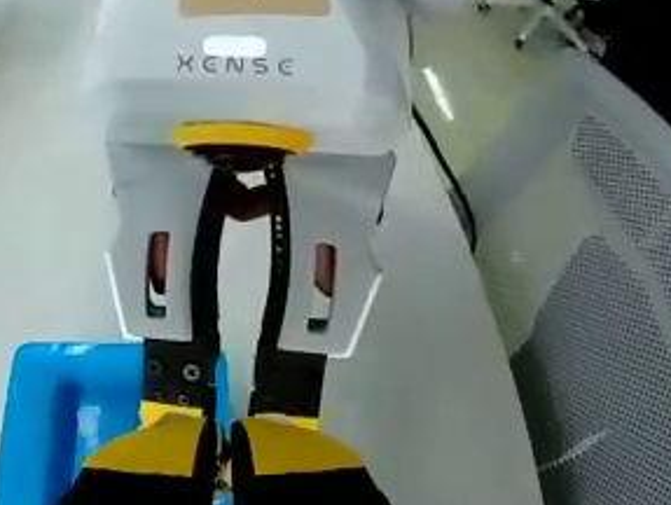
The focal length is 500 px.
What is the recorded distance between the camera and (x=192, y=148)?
87 millimetres

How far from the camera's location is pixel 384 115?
8.7 centimetres

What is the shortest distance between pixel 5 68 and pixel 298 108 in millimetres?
571

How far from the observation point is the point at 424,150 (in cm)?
44.0

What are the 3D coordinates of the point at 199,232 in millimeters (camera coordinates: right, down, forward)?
(-40, -6, 143)

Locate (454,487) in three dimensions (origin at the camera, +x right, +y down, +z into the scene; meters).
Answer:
(0.080, 0.144, 0.276)

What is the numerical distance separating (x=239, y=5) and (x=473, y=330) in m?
0.307

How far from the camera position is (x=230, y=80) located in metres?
0.073

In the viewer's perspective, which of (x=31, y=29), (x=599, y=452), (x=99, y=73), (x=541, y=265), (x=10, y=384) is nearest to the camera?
(x=99, y=73)

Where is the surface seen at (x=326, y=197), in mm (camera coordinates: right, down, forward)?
(-3, -16, 140)

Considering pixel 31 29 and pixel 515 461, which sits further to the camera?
pixel 31 29

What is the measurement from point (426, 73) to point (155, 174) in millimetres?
1825

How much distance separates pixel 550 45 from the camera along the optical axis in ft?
6.739

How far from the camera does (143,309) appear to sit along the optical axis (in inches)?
5.60

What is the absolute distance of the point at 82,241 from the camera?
34.0 centimetres

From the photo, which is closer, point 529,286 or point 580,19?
point 529,286

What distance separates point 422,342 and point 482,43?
200.2 centimetres

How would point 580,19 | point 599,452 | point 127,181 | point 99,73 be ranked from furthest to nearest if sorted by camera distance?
point 580,19, point 599,452, point 127,181, point 99,73

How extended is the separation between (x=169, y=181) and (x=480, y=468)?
26.0cm

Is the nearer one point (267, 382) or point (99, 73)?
point (99, 73)

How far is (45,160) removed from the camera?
1.261 ft

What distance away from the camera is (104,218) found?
1.168 ft

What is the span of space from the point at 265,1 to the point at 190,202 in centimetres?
7.8
